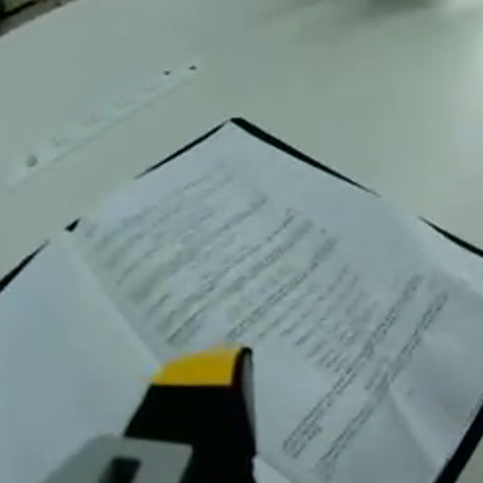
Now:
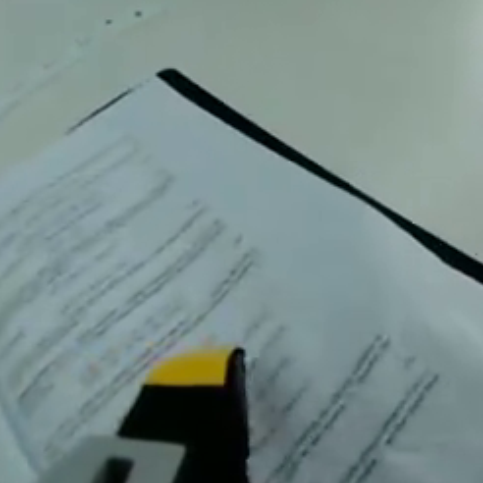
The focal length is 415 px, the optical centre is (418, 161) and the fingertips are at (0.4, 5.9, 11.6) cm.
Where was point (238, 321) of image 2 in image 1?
[329, 275]
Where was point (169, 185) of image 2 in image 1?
[265, 199]
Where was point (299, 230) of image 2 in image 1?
[360, 223]
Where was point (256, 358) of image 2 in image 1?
[344, 293]
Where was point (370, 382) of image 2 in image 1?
[412, 299]
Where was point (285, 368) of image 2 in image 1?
[362, 296]
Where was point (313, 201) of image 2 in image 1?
[367, 206]
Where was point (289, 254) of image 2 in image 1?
[359, 237]
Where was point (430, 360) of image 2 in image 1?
[445, 286]
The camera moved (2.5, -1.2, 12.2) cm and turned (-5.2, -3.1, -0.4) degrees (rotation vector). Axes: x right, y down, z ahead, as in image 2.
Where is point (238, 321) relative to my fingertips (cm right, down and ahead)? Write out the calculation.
Same point in image 1: (329, 275)
Lens distortion: too large to triangulate
Depth ≈ 13.5 cm
Right of the camera ≈ -6.6 cm
Down from the camera ≈ 5.9 cm
Offset = (right, down, depth) - fingertips = (-6.6, 5.9, 13.5) - (0.4, 5.9, 11.6) = (-7.0, 0.0, 1.9) cm
Would closing now pinch that exact spot? no
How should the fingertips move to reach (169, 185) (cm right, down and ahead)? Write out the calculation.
Same point in image 1: (265, 199)
Lens distortion: too large to triangulate
Depth ≈ 17.7 cm
Right of the camera ≈ -12.2 cm
Down from the camera ≈ 1.2 cm
Offset = (right, down, depth) - fingertips = (-12.2, 1.2, 17.7) - (0.4, 5.9, 11.6) = (-12.6, -4.7, 6.1) cm
Would closing now pinch that exact spot? no
